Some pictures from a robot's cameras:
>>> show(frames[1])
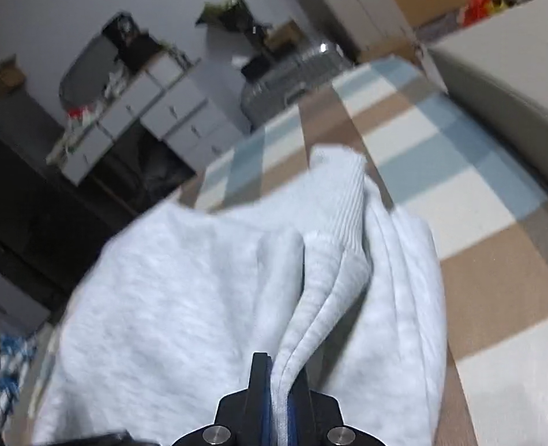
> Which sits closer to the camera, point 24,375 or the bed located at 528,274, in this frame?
The bed located at 528,274
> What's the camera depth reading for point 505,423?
10.9 centimetres
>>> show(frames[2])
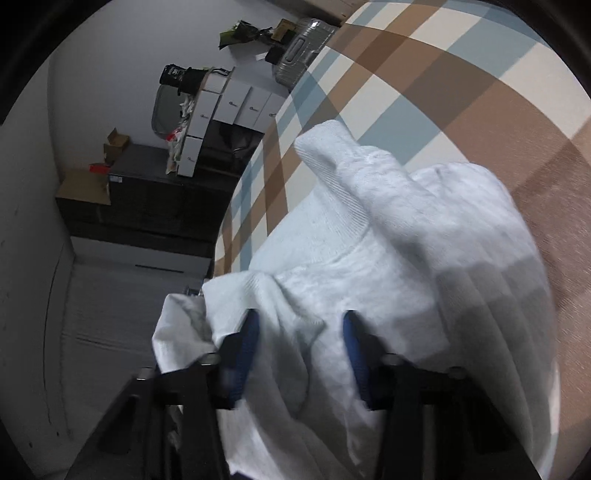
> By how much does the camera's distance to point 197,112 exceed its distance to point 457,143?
110.1 centimetres
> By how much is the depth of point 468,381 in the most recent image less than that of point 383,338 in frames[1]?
8.3 centimetres
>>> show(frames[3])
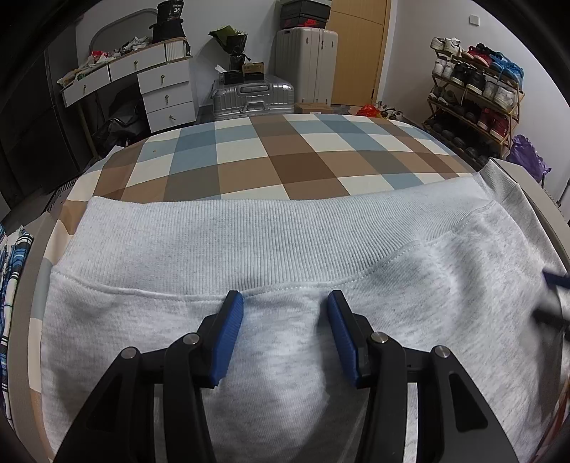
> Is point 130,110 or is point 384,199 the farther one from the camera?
Point 130,110
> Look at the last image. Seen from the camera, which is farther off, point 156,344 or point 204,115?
Point 204,115
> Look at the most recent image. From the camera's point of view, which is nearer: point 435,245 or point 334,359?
Point 334,359
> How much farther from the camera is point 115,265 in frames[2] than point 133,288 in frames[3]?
216.6 centimetres
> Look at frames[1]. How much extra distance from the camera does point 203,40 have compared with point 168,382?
160.8 centimetres
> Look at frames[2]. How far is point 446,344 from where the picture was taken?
8.2 centimetres
